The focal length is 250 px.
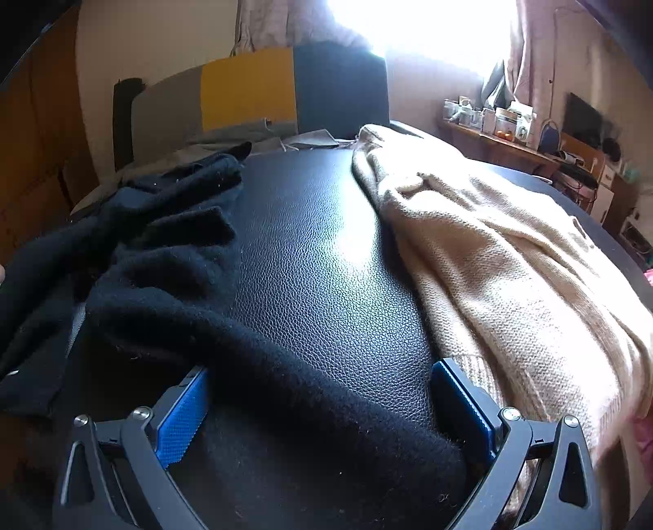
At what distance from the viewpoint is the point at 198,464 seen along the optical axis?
0.262ft

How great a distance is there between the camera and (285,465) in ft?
0.275

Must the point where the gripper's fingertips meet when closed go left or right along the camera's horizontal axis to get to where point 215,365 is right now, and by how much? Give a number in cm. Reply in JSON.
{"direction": "left", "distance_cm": 5.0}

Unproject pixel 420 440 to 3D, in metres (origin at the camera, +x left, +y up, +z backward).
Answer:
(-0.035, -0.059, -0.076)

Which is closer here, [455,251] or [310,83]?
[455,251]

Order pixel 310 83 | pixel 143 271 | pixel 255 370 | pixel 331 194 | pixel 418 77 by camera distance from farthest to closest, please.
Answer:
1. pixel 418 77
2. pixel 310 83
3. pixel 331 194
4. pixel 143 271
5. pixel 255 370

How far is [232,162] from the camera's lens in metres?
0.294

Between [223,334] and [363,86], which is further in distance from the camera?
[363,86]

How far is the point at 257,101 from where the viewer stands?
2.481 ft

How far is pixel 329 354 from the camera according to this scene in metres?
0.132

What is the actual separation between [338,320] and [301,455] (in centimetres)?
8.2

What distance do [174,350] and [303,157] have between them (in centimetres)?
40.5

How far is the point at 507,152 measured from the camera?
74.2 centimetres

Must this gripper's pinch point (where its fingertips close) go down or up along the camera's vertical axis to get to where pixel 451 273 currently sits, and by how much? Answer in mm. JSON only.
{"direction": "up", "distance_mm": 43}

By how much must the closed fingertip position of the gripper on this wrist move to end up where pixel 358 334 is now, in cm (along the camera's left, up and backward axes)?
(-1.7, 0.8, -1.2)

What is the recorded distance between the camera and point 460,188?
0.762ft

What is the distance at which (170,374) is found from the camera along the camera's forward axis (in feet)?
0.359

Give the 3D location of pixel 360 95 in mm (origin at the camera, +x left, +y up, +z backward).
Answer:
(-133, 751, -782)

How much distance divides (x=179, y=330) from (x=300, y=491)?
87 mm

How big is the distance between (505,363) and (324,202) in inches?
9.09

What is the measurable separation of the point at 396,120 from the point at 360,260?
1250 mm

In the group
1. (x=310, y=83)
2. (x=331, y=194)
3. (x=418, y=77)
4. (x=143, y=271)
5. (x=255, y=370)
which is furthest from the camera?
(x=418, y=77)

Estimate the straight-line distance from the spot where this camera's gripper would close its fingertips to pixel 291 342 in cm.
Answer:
2.3

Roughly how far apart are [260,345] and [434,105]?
1.471 metres

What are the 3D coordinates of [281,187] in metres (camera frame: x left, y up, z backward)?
(0.058, 0.124, -0.302)

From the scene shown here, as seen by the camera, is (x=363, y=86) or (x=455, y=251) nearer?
(x=455, y=251)

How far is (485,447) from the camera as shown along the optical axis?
0.055 metres
